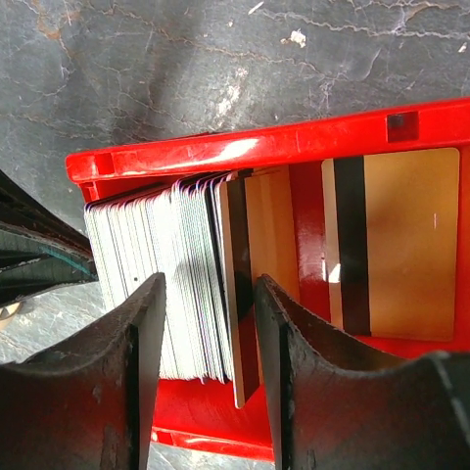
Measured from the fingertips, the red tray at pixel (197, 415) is 5.7 cm away.
